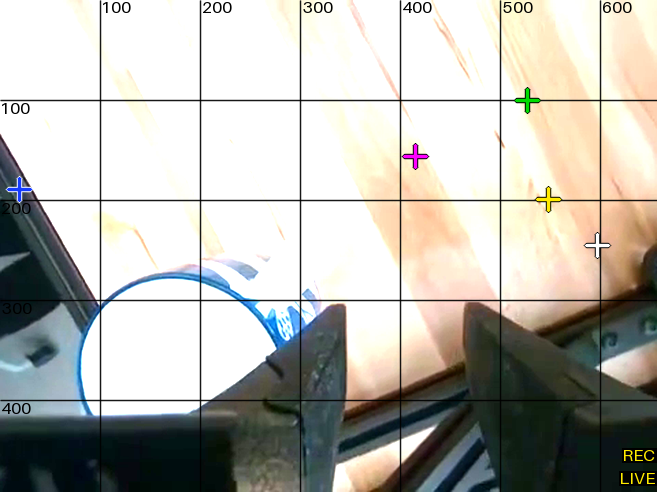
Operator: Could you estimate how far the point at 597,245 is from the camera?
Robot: 232 mm
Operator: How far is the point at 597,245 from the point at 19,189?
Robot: 349 mm
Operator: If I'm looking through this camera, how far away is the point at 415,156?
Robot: 244 mm
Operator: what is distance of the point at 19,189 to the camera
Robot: 295 mm
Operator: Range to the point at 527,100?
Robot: 228 mm
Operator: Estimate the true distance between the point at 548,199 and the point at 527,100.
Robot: 55 mm
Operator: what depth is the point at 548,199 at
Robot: 234 mm
